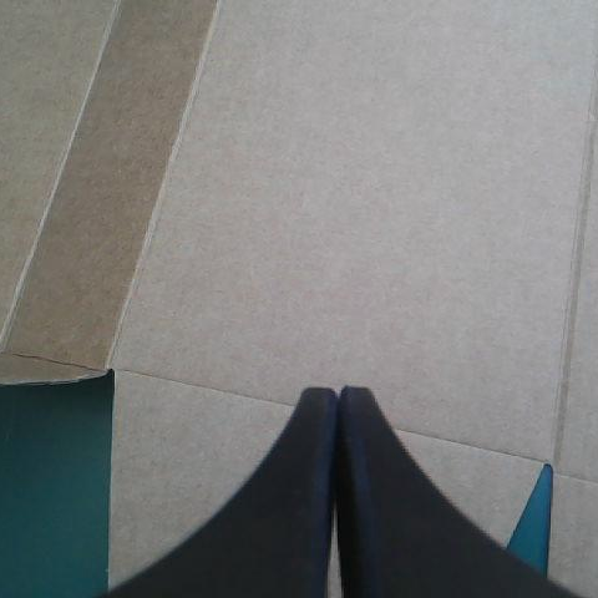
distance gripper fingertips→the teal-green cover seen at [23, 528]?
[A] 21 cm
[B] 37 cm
A
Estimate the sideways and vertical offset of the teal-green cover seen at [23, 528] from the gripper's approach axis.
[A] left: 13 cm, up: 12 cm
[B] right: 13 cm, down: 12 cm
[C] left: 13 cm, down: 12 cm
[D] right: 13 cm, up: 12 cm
C
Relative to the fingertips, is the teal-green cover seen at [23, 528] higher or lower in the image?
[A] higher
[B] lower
B
